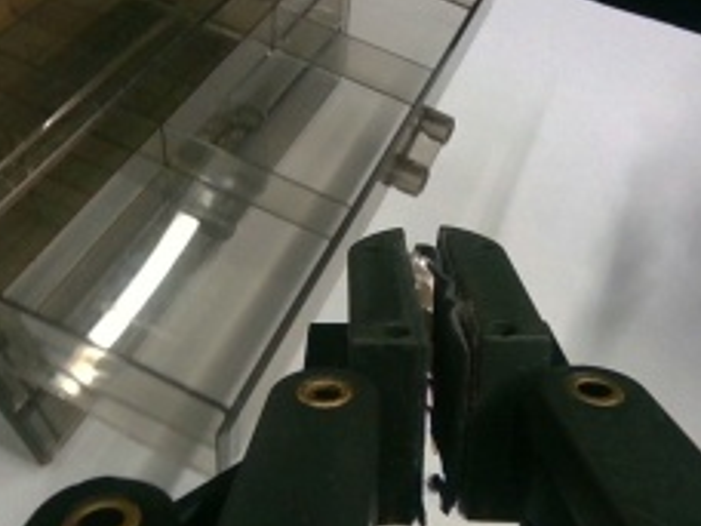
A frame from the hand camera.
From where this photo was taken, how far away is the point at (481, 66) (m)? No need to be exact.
0.38 meters
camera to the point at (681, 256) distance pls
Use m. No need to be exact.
0.31 meters
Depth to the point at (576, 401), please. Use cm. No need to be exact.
7 centimeters
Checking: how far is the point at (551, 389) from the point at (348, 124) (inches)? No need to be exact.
11 inches
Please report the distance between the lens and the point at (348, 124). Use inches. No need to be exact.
13 inches
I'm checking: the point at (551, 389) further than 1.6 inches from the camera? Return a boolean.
True
